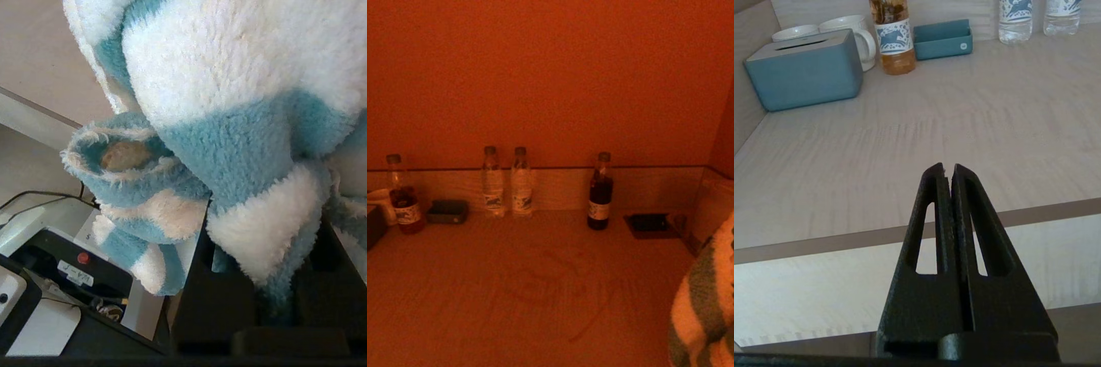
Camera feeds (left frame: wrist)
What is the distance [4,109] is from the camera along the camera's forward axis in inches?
16.99

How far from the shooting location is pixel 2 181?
1315 millimetres

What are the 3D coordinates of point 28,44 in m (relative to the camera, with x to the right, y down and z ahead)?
(-0.174, -0.158, 0.403)

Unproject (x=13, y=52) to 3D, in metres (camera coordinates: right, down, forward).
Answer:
(-0.188, -0.148, 0.401)

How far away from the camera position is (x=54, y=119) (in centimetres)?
38.6

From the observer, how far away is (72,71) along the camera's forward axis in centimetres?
39.6

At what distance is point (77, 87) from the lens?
0.39 meters

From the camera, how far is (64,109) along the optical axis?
38.4 cm

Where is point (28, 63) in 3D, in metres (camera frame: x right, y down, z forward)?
(-0.170, -0.134, 0.397)

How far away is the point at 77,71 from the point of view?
1.303ft

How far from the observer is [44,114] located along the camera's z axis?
39.0 centimetres

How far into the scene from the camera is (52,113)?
0.39 metres
